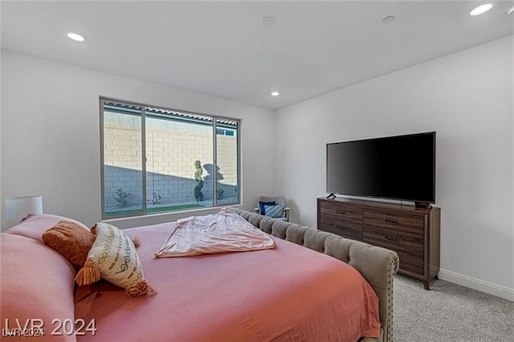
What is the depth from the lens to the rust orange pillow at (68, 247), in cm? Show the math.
Edge pixels: (43, 233), (83, 266)
Physical size across the view ≈ 30.0 cm
Apparent size = √((83 - 43)² + (266 - 233)²) = 52 px
Focal length ≈ 220 px
Depth = focal length · physical size / apparent size = 220 · 30.0 / 52 = 126.9 cm
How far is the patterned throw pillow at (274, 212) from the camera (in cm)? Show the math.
Edge pixels: (264, 211), (284, 211)
Physical size across the view ≈ 37.2 cm
Apparent size = 284 - 264 = 20 px
Depth = focal length · physical size / apparent size = 220 · 37.2 / 20 = 409.2 cm
